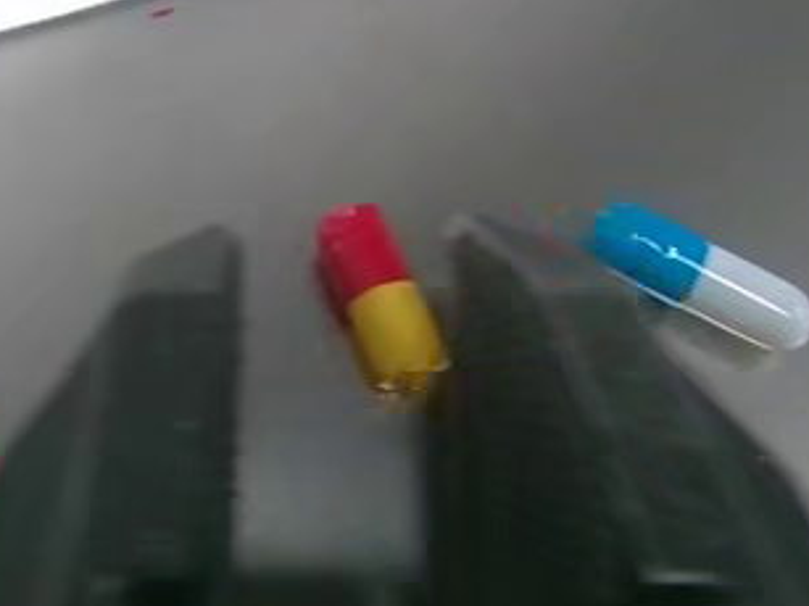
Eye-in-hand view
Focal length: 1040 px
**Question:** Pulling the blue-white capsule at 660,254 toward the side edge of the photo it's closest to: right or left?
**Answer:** Right.

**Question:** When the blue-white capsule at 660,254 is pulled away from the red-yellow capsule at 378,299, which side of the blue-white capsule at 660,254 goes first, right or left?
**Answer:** Right.

